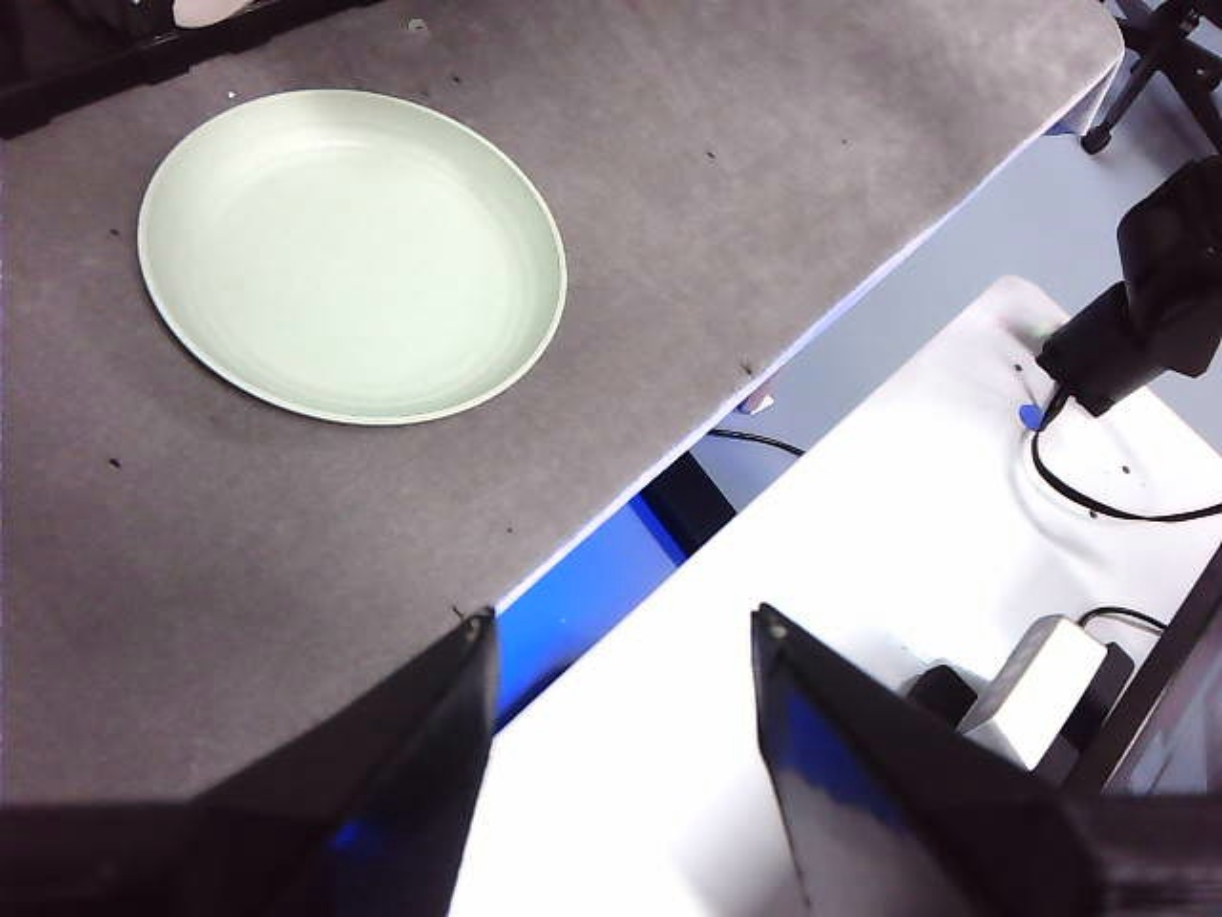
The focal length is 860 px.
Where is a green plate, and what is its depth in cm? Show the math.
Pixel: (354, 255)
Edges: (138, 257), (564, 257)
Span in the image = 564 − 138 = 426 px
Real span ≈ 20.0 cm
Distance from the camera = focal length × real span ÷ span in the image = 860 × 20.0 ÷ 426 = 40.4 cm
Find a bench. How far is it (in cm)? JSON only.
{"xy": [764, 172], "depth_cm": 57.4}
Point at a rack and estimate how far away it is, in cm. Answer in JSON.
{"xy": [115, 46], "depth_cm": 43.9}
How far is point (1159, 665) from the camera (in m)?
0.356
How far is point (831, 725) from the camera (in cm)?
9.5
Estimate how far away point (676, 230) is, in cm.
52.9
